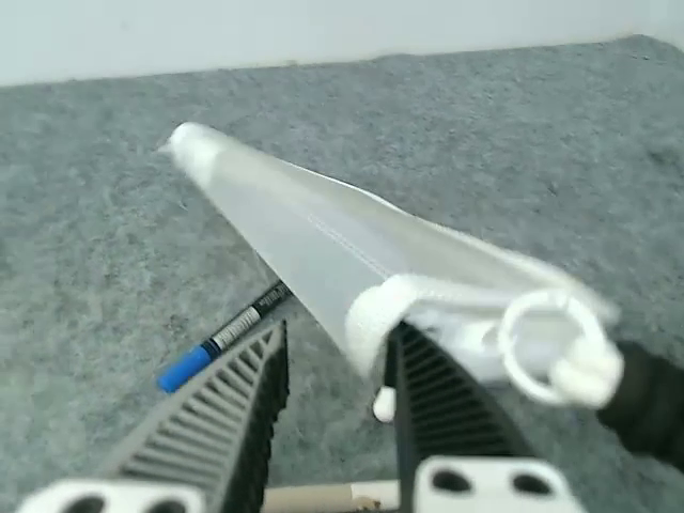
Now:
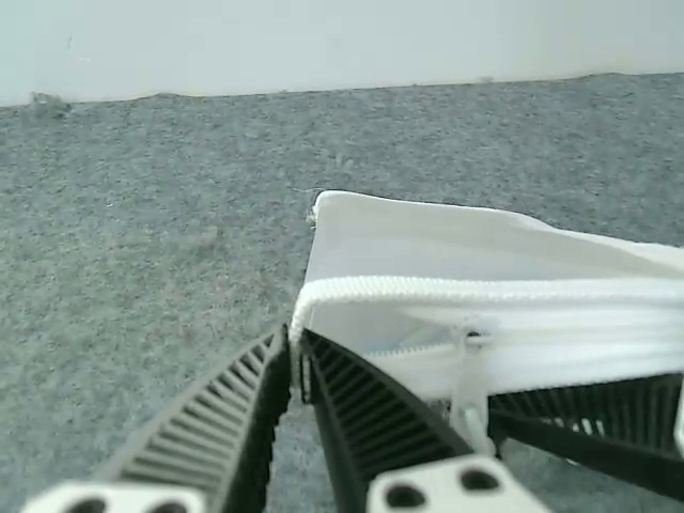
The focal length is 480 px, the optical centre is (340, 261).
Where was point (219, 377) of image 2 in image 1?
on the gripper
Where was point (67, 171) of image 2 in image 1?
out of view
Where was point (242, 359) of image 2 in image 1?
on the gripper
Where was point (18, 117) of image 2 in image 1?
out of view
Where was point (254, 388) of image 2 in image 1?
on the gripper
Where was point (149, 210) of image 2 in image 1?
out of view
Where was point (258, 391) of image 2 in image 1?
on the gripper
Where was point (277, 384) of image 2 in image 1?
on the gripper
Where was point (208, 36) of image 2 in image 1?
out of view
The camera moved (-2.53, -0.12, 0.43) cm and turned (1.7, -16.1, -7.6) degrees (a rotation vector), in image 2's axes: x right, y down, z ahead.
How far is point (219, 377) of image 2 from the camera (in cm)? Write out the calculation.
Match in image 1: it moves with the camera, so can't triangulate
Depth by eye ≈ 10.9 cm
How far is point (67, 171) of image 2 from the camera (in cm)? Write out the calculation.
Match in image 1: out of view, so can't triangulate
Depth by eye ≈ 32.1 cm
